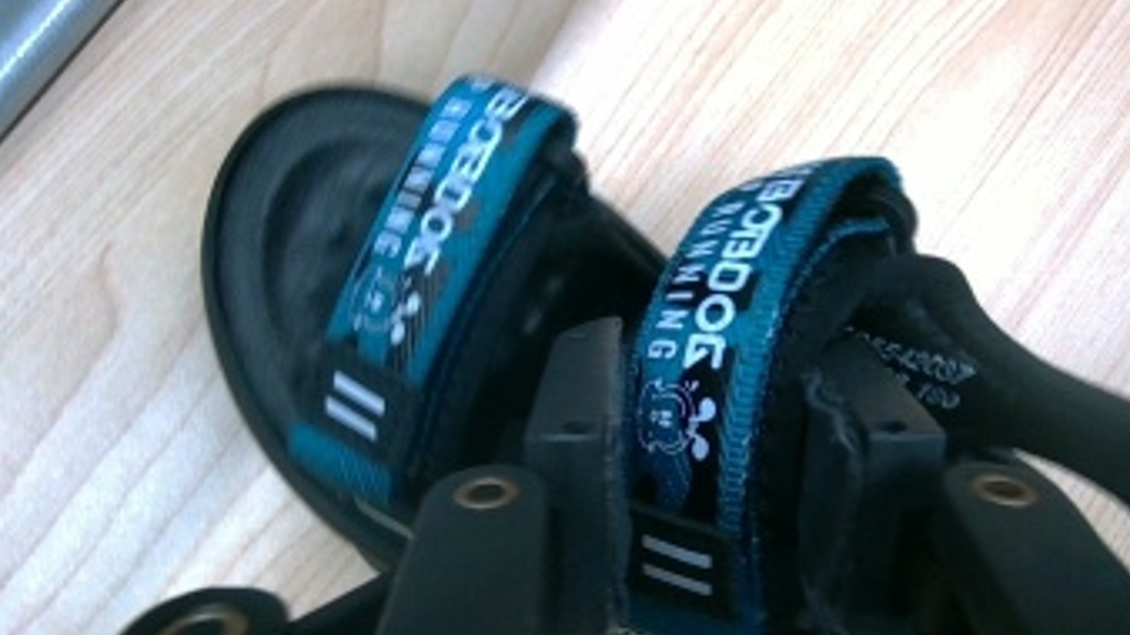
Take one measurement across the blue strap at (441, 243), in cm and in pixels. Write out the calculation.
True size ≈ 6.7 cm
Edges: (327, 481), (516, 89)
Size in the image = √((516 - 327)² + (481 - 89)²) = 435 px
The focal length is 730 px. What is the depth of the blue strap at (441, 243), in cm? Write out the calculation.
Distance from the camera = focal length · true size / size in the image = 730 · 6.7 / 435 = 11.2 cm
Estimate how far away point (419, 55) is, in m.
0.166
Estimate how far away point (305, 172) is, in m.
0.150
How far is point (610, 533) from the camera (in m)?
0.084
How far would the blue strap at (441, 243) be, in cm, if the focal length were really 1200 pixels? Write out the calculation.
Distance from the camera = focal length · true size / size in the image = 1200 · 6.7 / 435 = 18.5 cm
